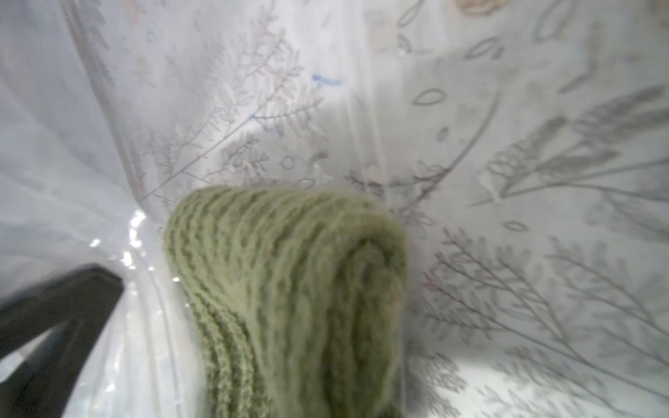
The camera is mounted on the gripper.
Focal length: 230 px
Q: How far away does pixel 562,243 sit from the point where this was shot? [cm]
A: 6.7 centimeters.
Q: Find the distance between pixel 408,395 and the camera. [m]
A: 0.106 meters.
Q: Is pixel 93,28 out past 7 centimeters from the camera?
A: Yes.
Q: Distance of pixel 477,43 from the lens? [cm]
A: 6.4 centimeters.
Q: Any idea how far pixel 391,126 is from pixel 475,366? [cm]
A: 8.9 centimeters.
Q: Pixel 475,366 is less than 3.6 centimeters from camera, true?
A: No.
